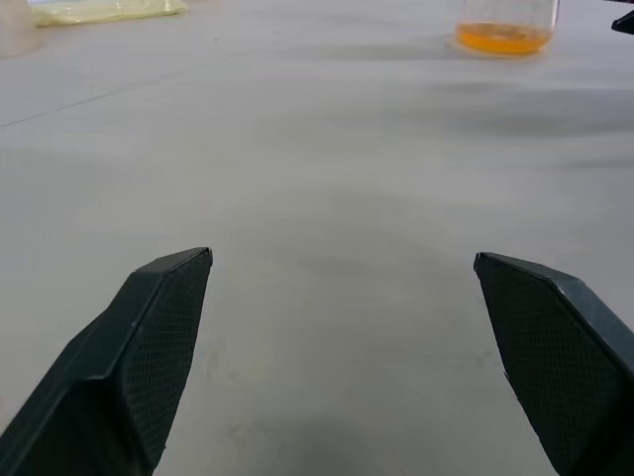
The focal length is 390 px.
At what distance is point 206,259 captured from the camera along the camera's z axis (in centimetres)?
9.7

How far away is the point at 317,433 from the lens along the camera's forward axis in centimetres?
9.1

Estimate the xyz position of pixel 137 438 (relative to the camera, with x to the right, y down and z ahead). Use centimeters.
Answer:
(-2.9, 3.2, 6.1)

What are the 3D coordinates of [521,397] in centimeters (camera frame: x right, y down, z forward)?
(4.1, 3.2, 7.8)

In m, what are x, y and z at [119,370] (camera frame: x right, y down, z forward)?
(-0.029, 0.019, 0.057)

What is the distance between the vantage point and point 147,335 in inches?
2.51

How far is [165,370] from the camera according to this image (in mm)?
70

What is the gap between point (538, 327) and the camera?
7.3 cm

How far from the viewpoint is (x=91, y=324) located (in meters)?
0.065

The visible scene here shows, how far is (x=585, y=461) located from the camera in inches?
2.41

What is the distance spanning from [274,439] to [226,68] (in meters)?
0.348

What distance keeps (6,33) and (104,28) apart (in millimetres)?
122

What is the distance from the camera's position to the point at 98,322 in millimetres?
63

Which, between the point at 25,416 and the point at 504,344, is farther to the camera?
the point at 504,344

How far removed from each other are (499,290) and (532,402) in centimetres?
2.5

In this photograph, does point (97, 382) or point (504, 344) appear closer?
point (97, 382)

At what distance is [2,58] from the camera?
0.389 m

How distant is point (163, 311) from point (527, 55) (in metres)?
0.453

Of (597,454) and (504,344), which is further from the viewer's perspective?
(504,344)

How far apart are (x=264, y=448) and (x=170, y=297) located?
4.5cm
